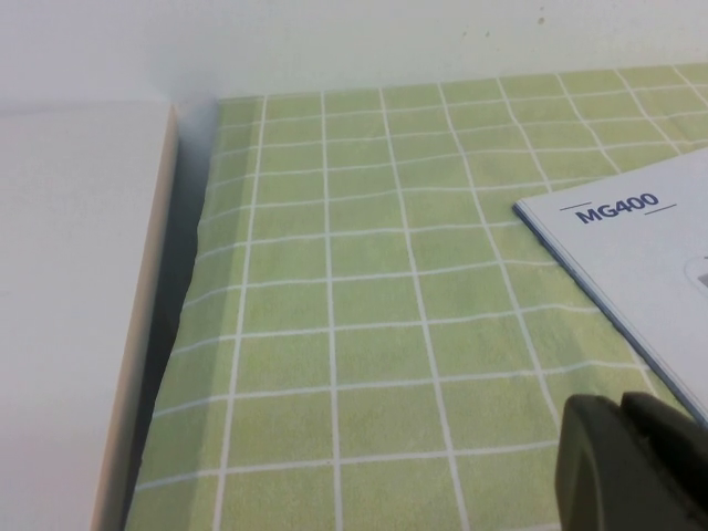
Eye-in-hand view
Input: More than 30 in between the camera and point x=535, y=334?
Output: No
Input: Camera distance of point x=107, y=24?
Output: 55 cm
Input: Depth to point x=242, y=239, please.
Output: 43 cm
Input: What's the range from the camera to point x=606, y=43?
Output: 59 cm
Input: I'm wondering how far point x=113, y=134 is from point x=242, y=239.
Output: 20 cm
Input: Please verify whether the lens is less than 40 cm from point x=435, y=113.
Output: No
